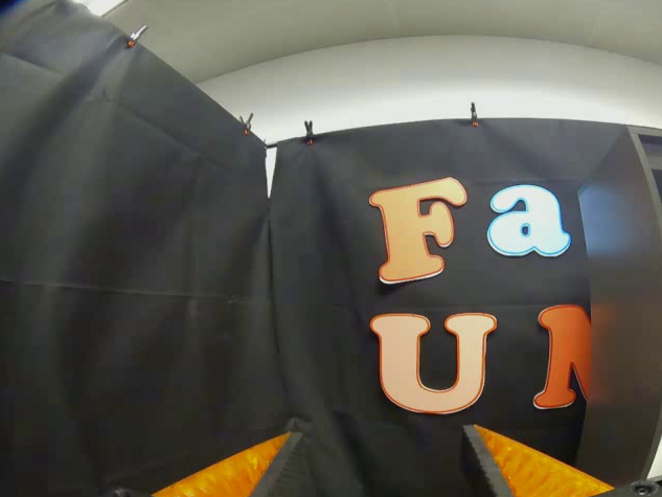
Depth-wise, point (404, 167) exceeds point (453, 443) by 30.0 centimeters.
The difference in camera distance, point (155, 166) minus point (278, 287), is -32.6 centimeters.
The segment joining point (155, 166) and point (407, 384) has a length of 84.7 centimeters.
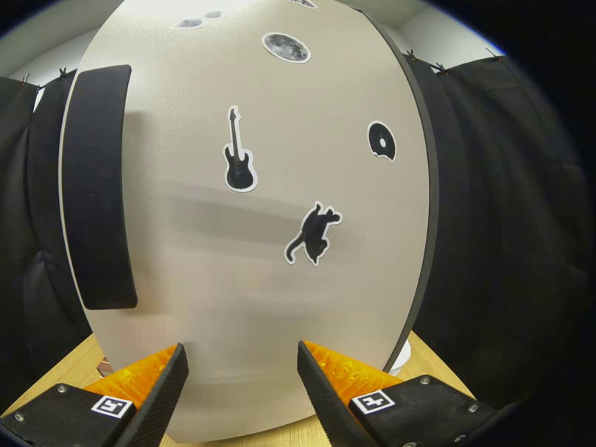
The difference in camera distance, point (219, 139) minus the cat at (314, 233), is -3.7 centimeters.
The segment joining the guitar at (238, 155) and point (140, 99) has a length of 7.3 centimeters.
